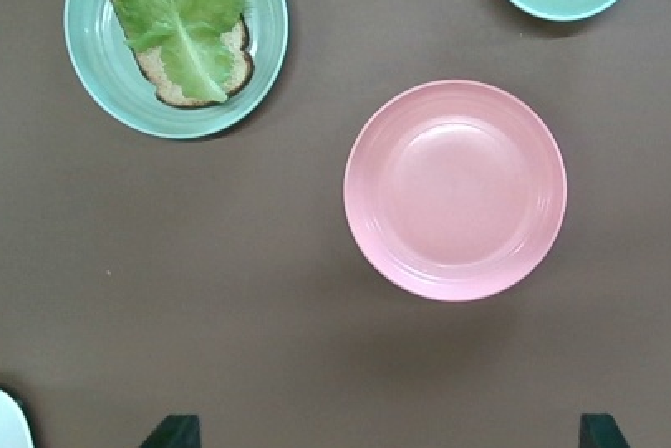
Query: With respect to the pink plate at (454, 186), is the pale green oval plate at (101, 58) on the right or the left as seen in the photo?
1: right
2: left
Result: 2
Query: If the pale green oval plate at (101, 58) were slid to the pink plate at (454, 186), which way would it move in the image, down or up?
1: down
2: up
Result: 1
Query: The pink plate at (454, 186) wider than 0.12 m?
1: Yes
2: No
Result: 1
